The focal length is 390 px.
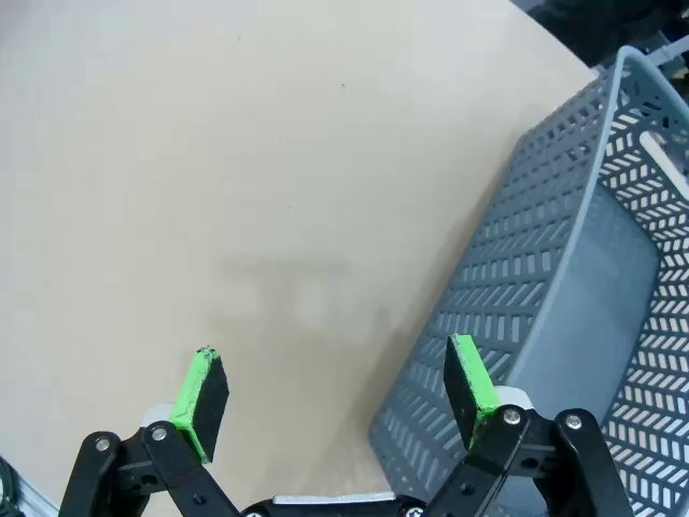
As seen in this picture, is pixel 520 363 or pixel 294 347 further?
pixel 294 347

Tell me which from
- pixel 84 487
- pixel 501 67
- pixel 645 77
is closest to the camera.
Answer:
pixel 84 487

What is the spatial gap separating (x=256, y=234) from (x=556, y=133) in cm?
19.6

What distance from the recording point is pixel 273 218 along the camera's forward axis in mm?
245

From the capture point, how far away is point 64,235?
0.718 feet

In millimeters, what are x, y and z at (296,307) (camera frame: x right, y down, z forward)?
(-31, 24, 244)

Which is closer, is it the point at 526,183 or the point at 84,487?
the point at 84,487

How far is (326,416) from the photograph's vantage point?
9.55 inches

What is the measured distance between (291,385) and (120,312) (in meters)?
0.121

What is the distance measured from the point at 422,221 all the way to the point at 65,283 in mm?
248

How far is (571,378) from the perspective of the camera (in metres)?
0.274

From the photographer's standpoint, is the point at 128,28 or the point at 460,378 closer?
the point at 460,378

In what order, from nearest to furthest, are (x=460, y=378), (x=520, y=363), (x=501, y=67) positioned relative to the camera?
(x=460, y=378), (x=520, y=363), (x=501, y=67)

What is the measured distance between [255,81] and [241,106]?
22 mm

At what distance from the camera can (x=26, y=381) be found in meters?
0.206

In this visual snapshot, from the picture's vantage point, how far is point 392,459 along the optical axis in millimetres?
194

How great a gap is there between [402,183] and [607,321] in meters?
0.217

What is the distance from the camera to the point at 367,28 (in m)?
0.266

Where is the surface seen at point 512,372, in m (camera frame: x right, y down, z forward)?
(0.063, 0.039, 0.137)

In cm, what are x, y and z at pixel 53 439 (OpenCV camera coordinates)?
(-21.1, 12.3, 20.6)

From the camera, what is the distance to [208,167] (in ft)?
0.786

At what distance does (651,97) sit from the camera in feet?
0.604

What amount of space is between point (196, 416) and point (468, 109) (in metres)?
0.276
